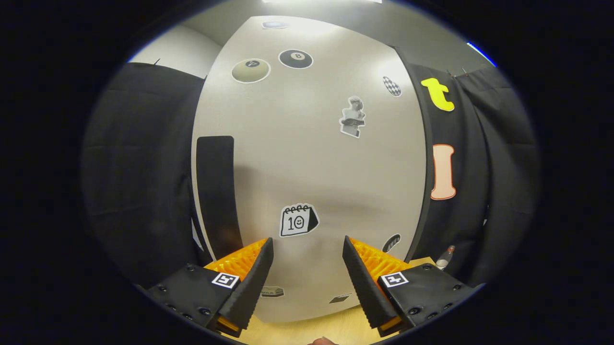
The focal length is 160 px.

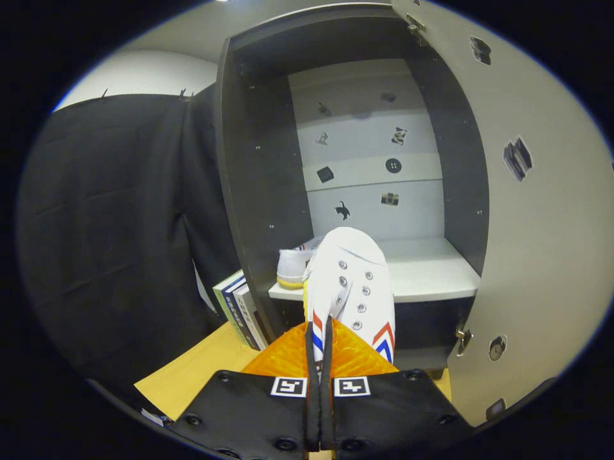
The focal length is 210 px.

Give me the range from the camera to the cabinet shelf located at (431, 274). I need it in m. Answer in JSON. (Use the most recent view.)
{"estimate_m": 0.28}
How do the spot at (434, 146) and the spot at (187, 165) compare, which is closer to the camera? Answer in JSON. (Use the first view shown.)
{"estimate": "spot at (434, 146)"}
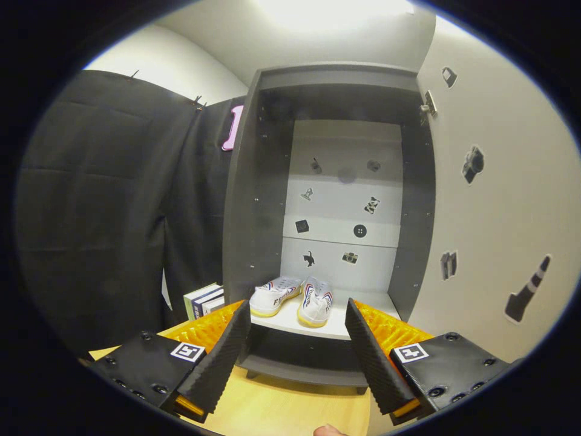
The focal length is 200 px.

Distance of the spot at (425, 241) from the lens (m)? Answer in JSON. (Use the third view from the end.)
{"estimate_m": 0.59}
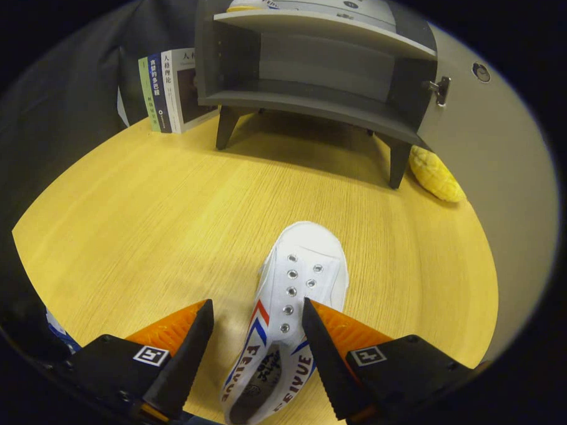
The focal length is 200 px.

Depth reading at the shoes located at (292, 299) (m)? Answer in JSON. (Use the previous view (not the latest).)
{"estimate_m": 0.45}
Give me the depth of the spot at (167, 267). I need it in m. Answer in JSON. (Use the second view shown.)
{"estimate_m": 0.79}
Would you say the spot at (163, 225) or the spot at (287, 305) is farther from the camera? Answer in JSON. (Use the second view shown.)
{"estimate": "spot at (163, 225)"}
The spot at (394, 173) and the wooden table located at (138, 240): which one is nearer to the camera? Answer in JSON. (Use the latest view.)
{"estimate": "wooden table located at (138, 240)"}
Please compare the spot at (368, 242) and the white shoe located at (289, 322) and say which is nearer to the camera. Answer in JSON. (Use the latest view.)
{"estimate": "white shoe located at (289, 322)"}
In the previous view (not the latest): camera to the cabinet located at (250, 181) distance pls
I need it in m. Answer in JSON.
{"estimate_m": 0.38}
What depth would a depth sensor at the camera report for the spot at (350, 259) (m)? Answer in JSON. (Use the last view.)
{"estimate_m": 0.23}
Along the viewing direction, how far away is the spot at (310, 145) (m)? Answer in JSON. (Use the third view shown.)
{"estimate_m": 0.60}
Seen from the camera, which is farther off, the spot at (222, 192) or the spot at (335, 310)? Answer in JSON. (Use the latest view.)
{"estimate": "spot at (222, 192)"}
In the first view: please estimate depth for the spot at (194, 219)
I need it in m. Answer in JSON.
{"estimate_m": 0.77}
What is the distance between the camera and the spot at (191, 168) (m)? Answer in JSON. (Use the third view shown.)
{"estimate_m": 0.89}
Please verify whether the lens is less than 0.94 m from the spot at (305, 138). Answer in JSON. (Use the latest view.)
{"estimate": true}
